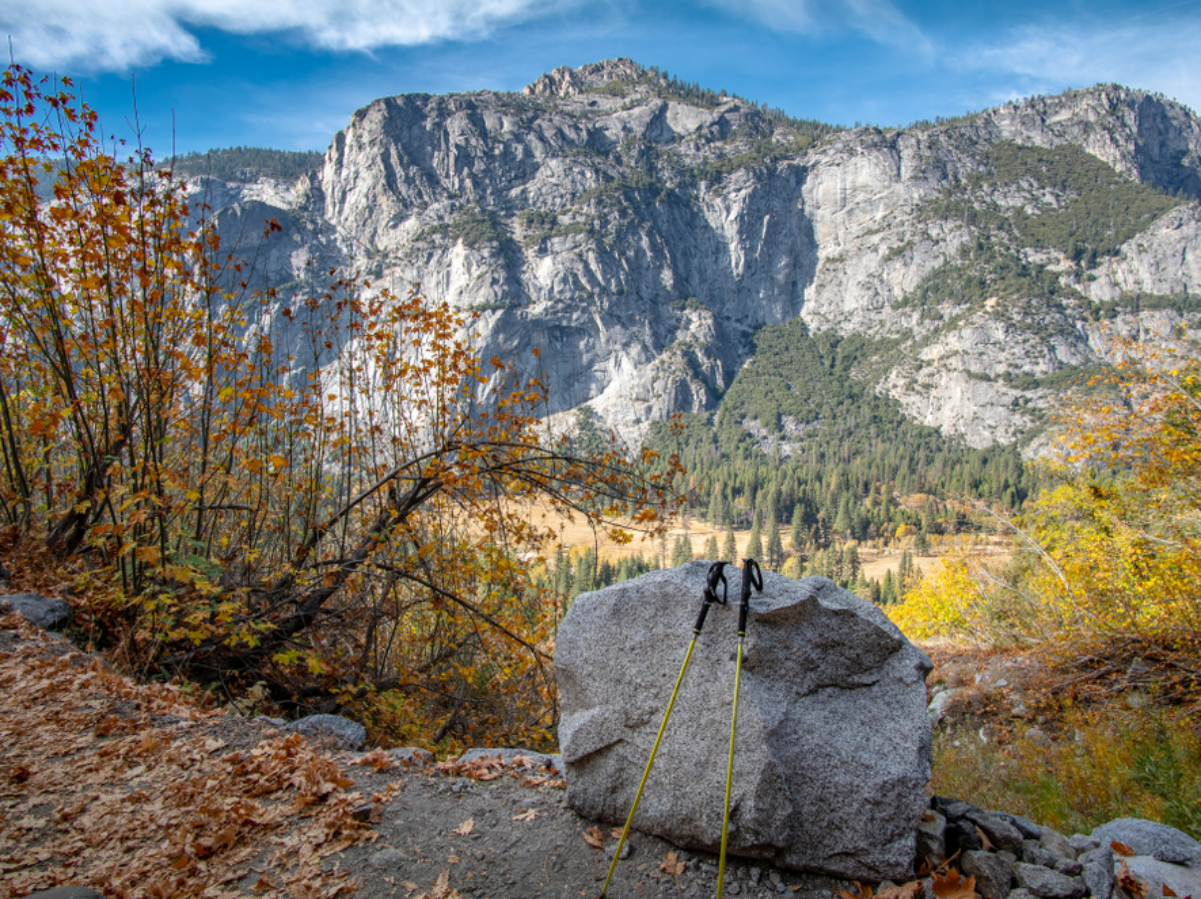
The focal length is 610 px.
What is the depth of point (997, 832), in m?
3.65
